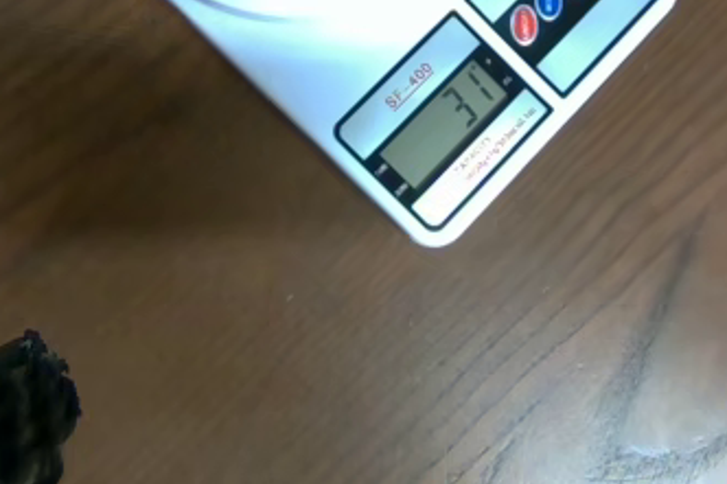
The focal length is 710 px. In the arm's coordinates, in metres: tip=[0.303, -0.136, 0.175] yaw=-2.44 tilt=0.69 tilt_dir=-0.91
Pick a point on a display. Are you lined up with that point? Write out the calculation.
Display: at (469, 97)
Going straight down, the gripper lands at: (393, 334)
Gap right in the image: about 0.027 m
Gap up in the image: about 0.089 m
Image right, in the arm's axes = (cos(yaw), sin(yaw)) = (cos(-2.44), sin(-2.44)) = (-0.764, -0.645)
Image up, in the arm's axes = (-sin(yaw), cos(yaw)) = (0.645, -0.764)
Move = gap right * image right + gap up * image up = 0.027 * (-0.764, -0.645) + 0.089 * (0.645, -0.764) = (0.037, -0.085) m
Goal = tip + move = (0.303, -0.136) + (0.037, -0.085) = (0.340, -0.221) m
Length of the move = sqrt(0.037^2 + (-0.085)^2) = 0.093 m
Lined up (within 0.02 m)? 0.093 >= 0.02, so no
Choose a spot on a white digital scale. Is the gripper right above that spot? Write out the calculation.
White digital scale: at (432, 49)
Going straight down, the gripper lands at: (393, 334)
Gap right in the image: about 0.012 m
Gap up in the image: about 0.106 m
Image right, in the arm's axes = (cos(yaw), sin(yaw)) = (cos(-2.44), sin(-2.44)) = (-0.764, -0.645)
Image up, in the arm's axes = (-sin(yaw), cos(yaw)) = (0.645, -0.764)
Move = gap right * image right + gap up * image up = 0.012 * (-0.764, -0.645) + 0.106 * (0.645, -0.764) = (0.059, -0.089) m
Goal = tip + move = (0.303, -0.136) + (0.059, -0.089) = (0.362, -0.225) m
Length of the move = sqrt(0.059^2 + (-0.089)^2) = 0.107 m
Lined up (within 0.02 m)? 0.107 >= 0.02, so no
